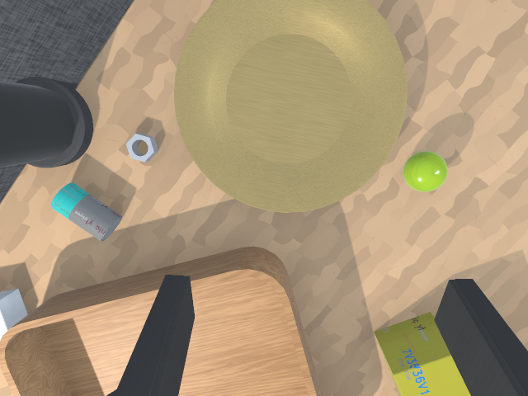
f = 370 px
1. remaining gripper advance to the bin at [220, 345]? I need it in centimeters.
20 cm
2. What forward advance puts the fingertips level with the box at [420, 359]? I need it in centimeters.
15 cm
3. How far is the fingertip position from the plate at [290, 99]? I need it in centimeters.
29 cm
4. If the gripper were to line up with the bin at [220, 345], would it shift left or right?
Left
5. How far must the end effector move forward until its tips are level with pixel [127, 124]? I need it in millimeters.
290 mm
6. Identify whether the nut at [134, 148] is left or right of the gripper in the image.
Left
